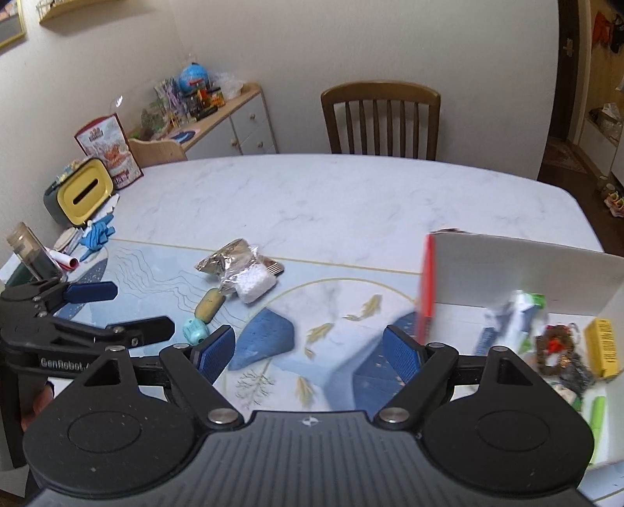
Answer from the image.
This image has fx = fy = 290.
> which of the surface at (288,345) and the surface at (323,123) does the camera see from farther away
the surface at (323,123)
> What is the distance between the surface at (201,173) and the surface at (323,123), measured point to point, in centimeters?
74.0 cm
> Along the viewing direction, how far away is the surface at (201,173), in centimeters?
66.6 cm
